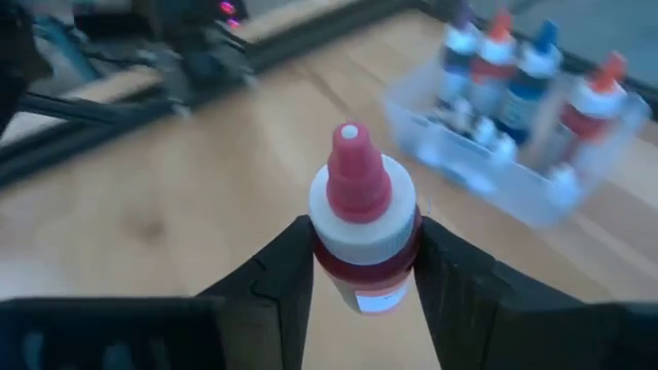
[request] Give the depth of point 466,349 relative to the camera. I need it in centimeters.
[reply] It's about 6.9 centimeters away.
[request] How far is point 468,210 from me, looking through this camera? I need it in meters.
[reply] 0.303 meters.
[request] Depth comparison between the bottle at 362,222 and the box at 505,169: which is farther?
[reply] The farther one is the box.
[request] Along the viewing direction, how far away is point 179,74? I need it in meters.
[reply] Estimated at 0.458 meters.
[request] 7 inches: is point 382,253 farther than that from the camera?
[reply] No.
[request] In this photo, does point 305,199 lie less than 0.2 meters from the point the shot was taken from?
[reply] No.
